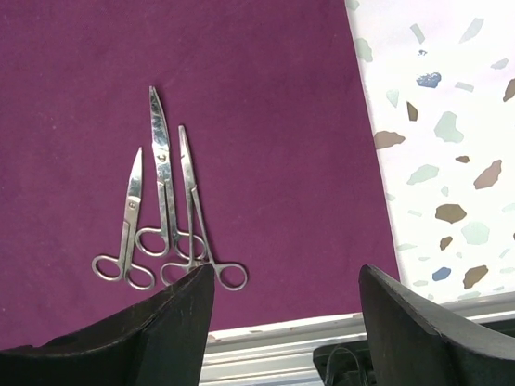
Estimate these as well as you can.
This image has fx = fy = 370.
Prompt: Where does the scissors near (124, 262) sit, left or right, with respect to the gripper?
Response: Left.

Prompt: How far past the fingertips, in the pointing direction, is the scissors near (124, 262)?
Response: About 0.088 m.

